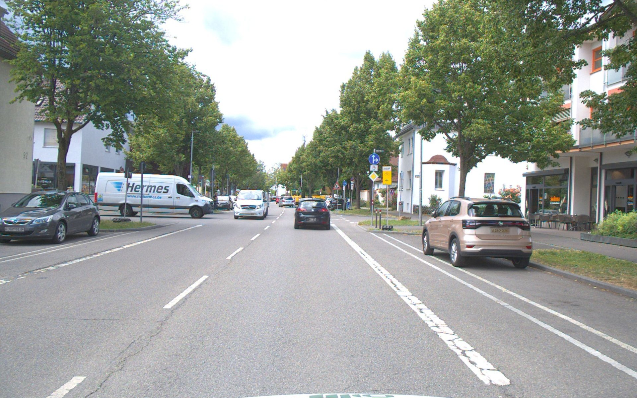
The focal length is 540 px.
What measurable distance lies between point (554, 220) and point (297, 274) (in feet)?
75.0

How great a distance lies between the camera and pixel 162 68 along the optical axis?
73.4 ft

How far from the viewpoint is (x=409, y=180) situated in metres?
52.0

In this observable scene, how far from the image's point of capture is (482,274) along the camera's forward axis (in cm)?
1099

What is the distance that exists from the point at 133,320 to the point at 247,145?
221ft

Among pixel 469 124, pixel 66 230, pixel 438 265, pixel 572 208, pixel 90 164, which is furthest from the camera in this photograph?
pixel 90 164

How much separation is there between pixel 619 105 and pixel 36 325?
1165 cm

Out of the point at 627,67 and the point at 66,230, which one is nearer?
the point at 627,67

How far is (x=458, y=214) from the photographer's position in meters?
12.7

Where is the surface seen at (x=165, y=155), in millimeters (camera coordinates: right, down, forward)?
(-11962, -2894, 40382)

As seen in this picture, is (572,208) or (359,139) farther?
(359,139)

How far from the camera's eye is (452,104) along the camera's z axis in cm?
2157

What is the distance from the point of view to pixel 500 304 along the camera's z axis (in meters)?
7.89

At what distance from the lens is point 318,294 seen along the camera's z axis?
843 cm

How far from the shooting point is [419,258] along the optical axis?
1387 centimetres

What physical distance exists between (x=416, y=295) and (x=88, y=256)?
8233 mm

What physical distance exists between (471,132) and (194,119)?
27.6 m

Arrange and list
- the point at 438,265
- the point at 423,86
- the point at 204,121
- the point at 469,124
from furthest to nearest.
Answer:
the point at 204,121, the point at 469,124, the point at 423,86, the point at 438,265

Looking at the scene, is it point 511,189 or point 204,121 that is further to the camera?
point 511,189

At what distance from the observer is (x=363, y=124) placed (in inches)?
1865

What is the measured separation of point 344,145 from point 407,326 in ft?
134

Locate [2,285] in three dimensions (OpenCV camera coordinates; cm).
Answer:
(-520, 139, 867)

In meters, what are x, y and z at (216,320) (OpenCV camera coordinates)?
(-1.32, 1.46, 6.61)
